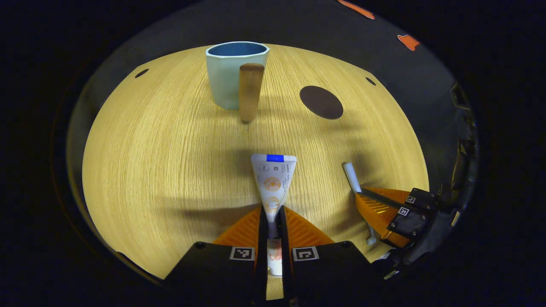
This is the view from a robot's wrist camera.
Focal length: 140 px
Distance to the surface at 312,80 exceeds distance to the surface at 248,245 by how much, in millimetres? 190 mm
Distance to the surface at 170,110 exceeds distance to the surface at 296,228 by how much, in millimetres? 90 mm
Q: distance between the surface at 248,245 and the surface at 296,228, in millimetres? 41 mm
Depth of the surface at 171,148 from the viewer, in millimetres? 162 mm
What's the range from the camera to the surface at 173,148, in millimetres? 163 mm
What's the depth to the surface at 202,152, in millimetres? 168 mm
